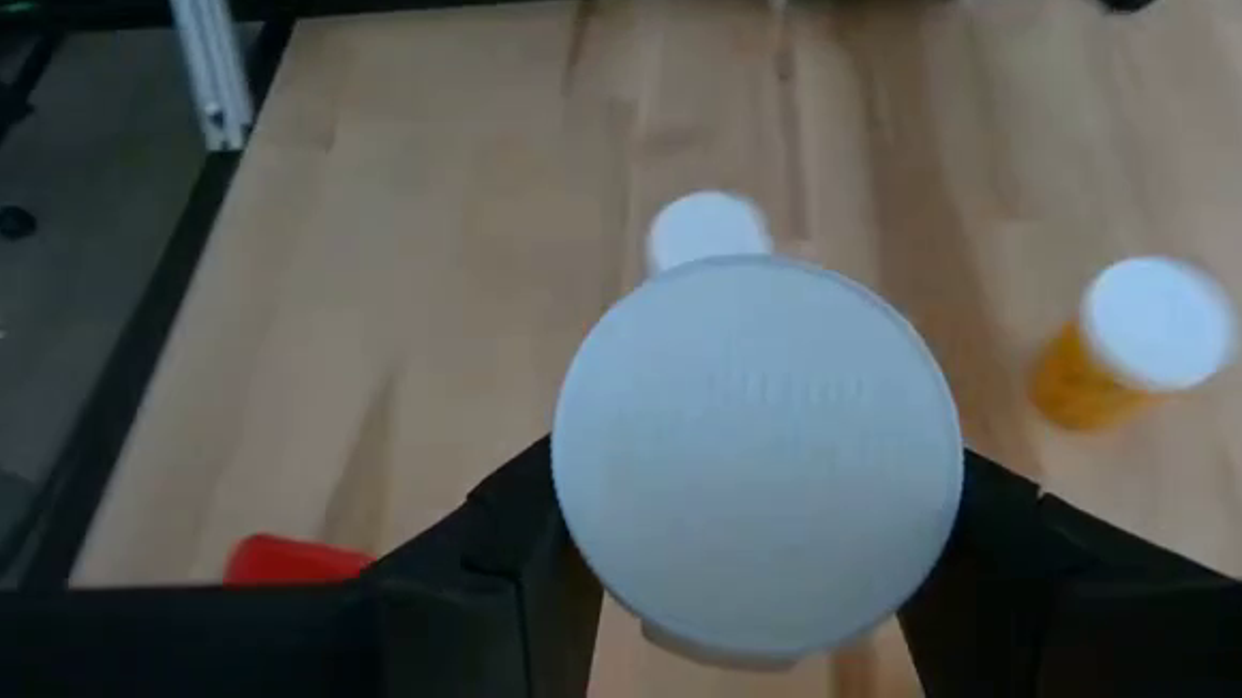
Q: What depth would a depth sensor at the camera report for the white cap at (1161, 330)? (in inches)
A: 8.9
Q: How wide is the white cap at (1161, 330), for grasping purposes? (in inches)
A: 1.9
